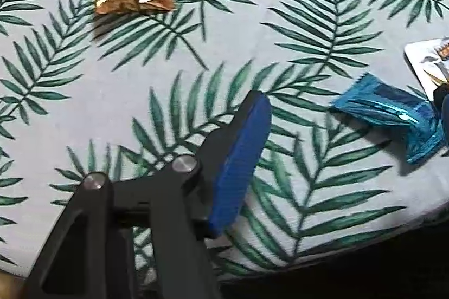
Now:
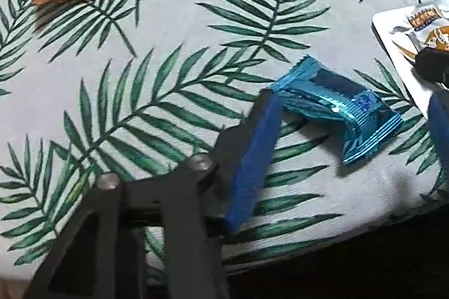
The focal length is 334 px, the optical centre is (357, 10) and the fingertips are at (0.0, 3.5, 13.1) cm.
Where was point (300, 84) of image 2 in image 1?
[366, 96]
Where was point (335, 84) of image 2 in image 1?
[397, 96]
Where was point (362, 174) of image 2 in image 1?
[420, 173]
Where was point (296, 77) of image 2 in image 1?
[360, 91]
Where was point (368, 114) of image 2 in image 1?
[428, 121]
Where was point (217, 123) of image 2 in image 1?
[292, 130]
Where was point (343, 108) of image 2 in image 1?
[409, 115]
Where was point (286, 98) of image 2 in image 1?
[356, 108]
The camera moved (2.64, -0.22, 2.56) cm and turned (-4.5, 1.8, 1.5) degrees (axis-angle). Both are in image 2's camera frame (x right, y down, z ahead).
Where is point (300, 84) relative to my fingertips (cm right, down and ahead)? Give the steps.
Same point in image 1: (366, 96)
Lens distortion: small
Without the rotation = (366, 96) rotated by (4.5, -1.8, -1.5) degrees = (357, 68)
Parallax in x = 357 - 300 = 57 px
Pixels from centre = 357 - 357 = 0 px
Depth = (focal length × move right - pixels from centre × move ahead) / parallax = (334 × 2.64 - 0 × 2.56) / 57 = (881.76 - 0) / 57 = 881.76 / 57 = 15.5 cm
Right of the camera = (x - centre x) × depth / focal length = (300 - 357) × 15.5 / 334 = -2.6 cm
Down from the camera = (y - centre y) × depth / focal length = (84 - 10) × 15.5 / 334 = 3.4 cm
Offset = (right, down, depth) - fingertips = (-2.6, 3.4, 15.5) - (0.0, 3.5, 13.1) = (-2.6, -0.1, 2.4) cm
Between the fingers? no
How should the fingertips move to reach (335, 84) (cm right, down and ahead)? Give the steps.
Same point in image 1: (397, 96)
Lens distortion: small
Without the rotation = (397, 96) rotated by (4.5, -1.8, -1.5) degrees = (388, 67)
Parallax in x = 388 - 335 = 53 px
Pixels from centre = 388 - 357 = 31 px
Depth = (focal length × move right - pixels from centre × move ahead) / parallax = (334 × 2.64 - 31 × 2.56) / 53 = (881.76 - 79.36) / 53 = 802.4 / 53 = 15.1 cm
Right of the camera = (x - centre x) × depth / focal length = (335 - 357) × 15.1 / 334 = -1.0 cm
Down from the camera = (y - centre y) × depth / focal length = (84 - 10) × 15.1 / 334 = 3.3 cm
Offset = (right, down, depth) - fingertips = (-1.0, 3.3, 15.1) - (0.0, 3.5, 13.1) = (-1.0, -0.2, 2.0) cm
Between the fingers? no
